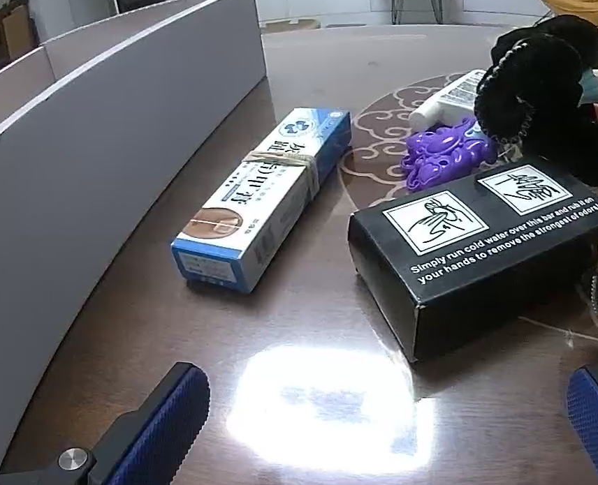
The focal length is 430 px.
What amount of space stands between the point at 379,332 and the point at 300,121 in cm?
16.3

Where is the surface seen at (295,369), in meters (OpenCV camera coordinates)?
(-0.003, 0.049, 0.162)

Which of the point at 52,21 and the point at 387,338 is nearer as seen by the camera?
the point at 387,338

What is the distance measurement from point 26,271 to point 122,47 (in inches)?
5.05

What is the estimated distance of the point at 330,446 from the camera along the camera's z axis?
135 millimetres

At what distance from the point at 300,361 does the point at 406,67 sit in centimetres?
33.7

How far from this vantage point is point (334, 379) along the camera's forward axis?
0.155 metres

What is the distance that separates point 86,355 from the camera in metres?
0.187

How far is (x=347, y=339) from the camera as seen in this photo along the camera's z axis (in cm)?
16.8

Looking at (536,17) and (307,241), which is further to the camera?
(536,17)

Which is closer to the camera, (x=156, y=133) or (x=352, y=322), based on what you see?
(x=352, y=322)

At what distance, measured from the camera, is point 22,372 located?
165 mm

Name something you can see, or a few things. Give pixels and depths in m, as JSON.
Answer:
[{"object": "black box", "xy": [482, 253], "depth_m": 0.144}, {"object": "blue-and-white box", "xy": [261, 201], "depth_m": 0.218}]

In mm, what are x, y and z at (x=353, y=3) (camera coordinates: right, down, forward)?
(281, -1503, 2410)

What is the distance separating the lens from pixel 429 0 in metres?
2.218

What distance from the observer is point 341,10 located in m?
2.460

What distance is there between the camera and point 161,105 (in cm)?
26.5

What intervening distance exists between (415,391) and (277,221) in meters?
0.108
